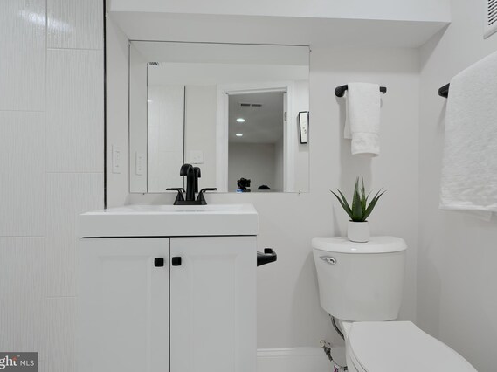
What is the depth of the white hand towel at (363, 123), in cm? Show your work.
Edge pixels: (363, 82), (362, 154)
True size ~ 35.2 cm
Size in the image = sqrt((363 - 362)**2 + (154 - 82)**2) = 72 px
Focal length ~ 260 px
Distance = focal length * true size / size in the image = 260 * 35.2 / 72 = 127.1 cm
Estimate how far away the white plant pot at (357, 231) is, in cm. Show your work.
Edge pixels: (347, 231), (369, 231)
True size ~ 10.5 cm
Size in the image = 369 - 347 = 22 px
Distance = focal length * true size / size in the image = 260 * 10.5 / 22 = 124.1 cm
